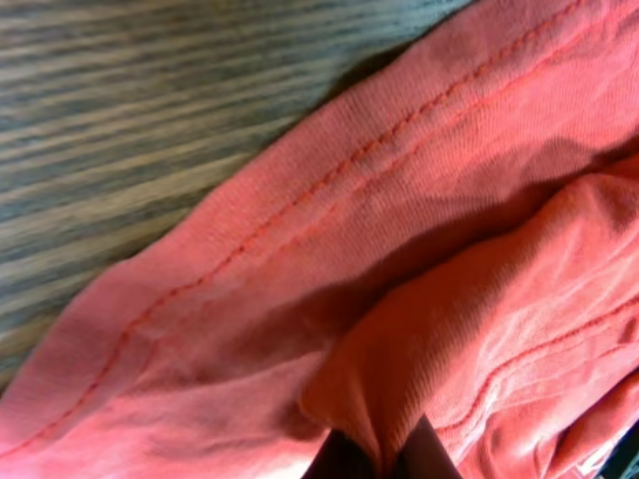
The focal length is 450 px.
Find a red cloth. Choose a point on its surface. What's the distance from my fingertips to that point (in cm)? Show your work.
Where the fingertips would meet: at (383, 406), depth ≈ 9.5 cm
Red cloth: at (528, 218), depth ≈ 10.4 cm
Ahead = object depth − fingertip depth = 10.4 − 9.5 = 0.9 cm
Right of the fingertips ≈ 3.4 cm
Down from the fingertips ≈ -4.1 cm
Distance = √(ahead² + right² + down²) = √(0.9² + 3.4² + (-4.1)²) = 5.4 cm
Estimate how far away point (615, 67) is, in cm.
9.1
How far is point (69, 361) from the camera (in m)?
0.065
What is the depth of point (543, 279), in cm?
10.4
